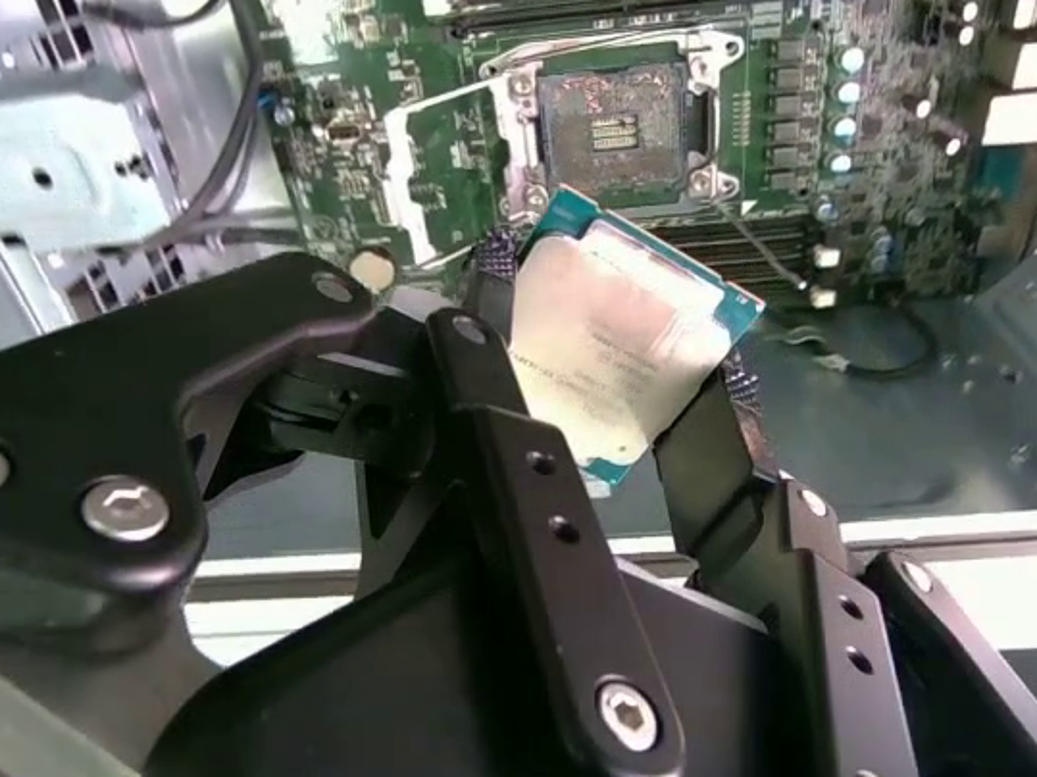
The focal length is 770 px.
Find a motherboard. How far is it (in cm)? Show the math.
Location: (764, 91)
Edges: (270, 122), (980, 122)
Size in the image = 980 − 270 = 710 px
Actual size ≈ 28.2 cm
Distance = focal length × actual size ÷ size in the image = 770 × 28.2 ÷ 710 = 30.6 cm
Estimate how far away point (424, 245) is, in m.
0.339
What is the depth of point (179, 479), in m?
0.066
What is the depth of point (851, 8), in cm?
28.4
